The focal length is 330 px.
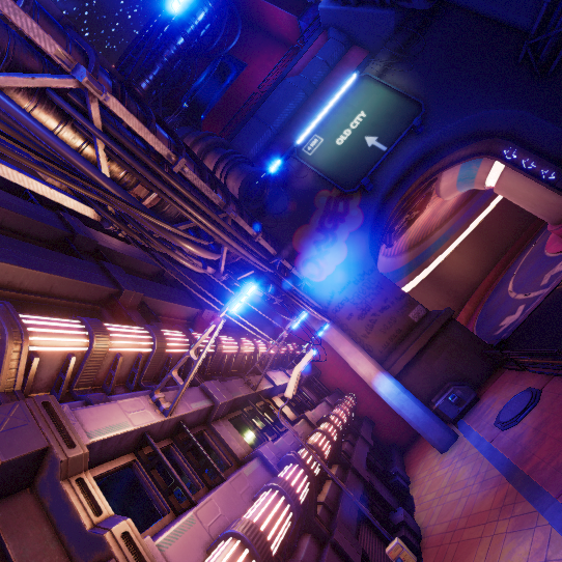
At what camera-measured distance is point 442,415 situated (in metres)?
16.8

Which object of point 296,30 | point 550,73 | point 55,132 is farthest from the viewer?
point 296,30

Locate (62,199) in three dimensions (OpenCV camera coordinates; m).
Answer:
(-4.04, -1.50, 6.13)

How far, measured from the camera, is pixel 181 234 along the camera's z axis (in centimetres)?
529

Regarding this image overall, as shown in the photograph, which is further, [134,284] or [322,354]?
[322,354]

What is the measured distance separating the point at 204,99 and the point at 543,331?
43.1 meters

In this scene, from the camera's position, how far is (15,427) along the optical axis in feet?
12.9

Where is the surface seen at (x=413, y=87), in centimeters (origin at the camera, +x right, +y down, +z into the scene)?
(912, -1335, 2329)

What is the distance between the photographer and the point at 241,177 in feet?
67.8

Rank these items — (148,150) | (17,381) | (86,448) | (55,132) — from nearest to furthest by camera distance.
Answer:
(86,448)
(17,381)
(55,132)
(148,150)

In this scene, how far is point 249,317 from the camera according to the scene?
20426 millimetres

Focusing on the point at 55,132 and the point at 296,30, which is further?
the point at 296,30

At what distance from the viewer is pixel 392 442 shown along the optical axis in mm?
20971

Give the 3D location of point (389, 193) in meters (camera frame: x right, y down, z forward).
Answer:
(7.89, -6.37, 24.41)

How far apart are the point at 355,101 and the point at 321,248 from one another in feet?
35.2

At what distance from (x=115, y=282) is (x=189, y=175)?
4684 mm

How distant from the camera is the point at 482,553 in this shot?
811cm

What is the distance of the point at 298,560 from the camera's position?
6.41 metres

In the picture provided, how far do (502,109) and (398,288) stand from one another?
13.1 meters

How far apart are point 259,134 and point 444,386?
23.1 m

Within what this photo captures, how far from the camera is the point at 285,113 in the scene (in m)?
27.8

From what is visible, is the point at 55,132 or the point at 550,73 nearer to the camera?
the point at 55,132

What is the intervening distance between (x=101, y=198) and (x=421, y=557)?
13108mm
